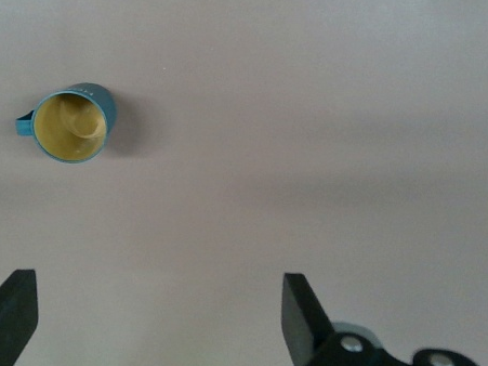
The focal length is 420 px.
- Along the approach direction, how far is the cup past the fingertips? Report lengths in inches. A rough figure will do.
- 15 in
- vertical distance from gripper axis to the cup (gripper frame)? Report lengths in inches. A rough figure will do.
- up by 1 in
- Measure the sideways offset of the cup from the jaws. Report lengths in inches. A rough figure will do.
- left by 6 in
